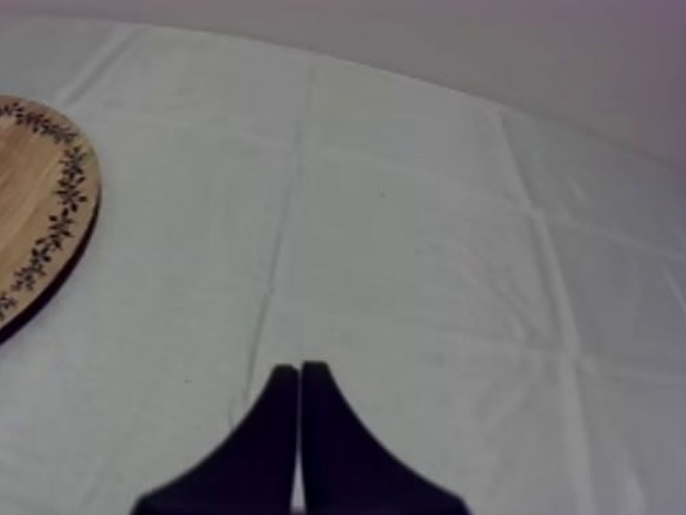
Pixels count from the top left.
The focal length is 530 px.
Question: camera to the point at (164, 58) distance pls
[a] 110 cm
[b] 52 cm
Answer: b

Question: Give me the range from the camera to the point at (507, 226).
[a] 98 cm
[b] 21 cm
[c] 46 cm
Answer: c

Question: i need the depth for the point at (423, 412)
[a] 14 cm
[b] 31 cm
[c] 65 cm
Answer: b

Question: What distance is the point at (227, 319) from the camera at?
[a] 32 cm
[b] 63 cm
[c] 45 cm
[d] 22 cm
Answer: a

